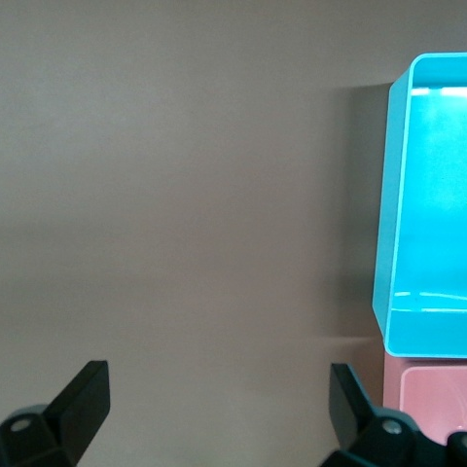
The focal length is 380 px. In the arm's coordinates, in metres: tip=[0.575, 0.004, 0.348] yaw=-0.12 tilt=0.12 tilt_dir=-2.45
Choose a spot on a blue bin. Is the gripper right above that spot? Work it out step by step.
Blue bin: pixel (466, 267)
Where the gripper would land: (258, 227)
Error right in the picture ≈ 0.275 m
Error up in the picture ≈ -0.053 m
Picture right, in the arm's axes = (cos(yaw), sin(yaw)) = (cos(-0.12), sin(-0.12)) = (0.993, -0.120)
Picture up, in the arm's axes = (-sin(yaw), cos(yaw)) = (0.120, 0.993)
Move = error right × picture right + error up × picture up = 0.275 × (0.993, -0.120) + (-0.053) × (0.120, 0.993) = (0.267, -0.086) m
Goal = tip + move = (0.575, 0.004) + (0.267, -0.086) = (0.842, -0.082) m
Length of the move = √(0.267² + (-0.086)²) = 0.281 m
Lined up (within 0.02 m)? 0.281 ≥ 0.02, so no
